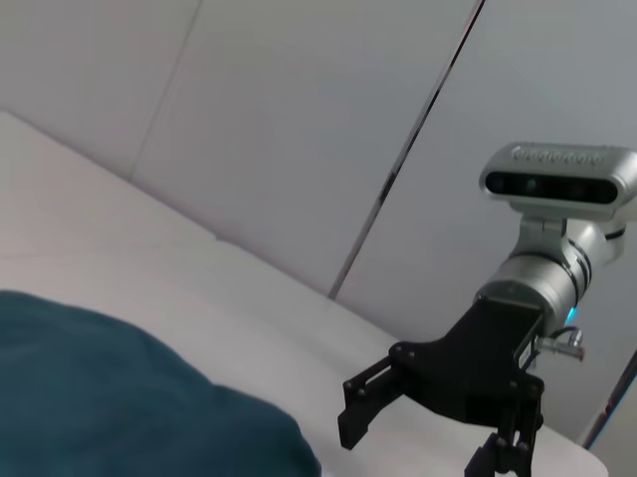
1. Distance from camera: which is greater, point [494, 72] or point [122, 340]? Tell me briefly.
Probably point [494, 72].
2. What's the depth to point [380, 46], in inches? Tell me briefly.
It's 33.6 in away.
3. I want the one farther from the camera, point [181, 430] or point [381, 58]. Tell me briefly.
I'd go with point [381, 58].
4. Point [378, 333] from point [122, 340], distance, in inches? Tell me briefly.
17.5 in or so.
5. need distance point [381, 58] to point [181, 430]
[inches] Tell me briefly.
approx 24.2 in
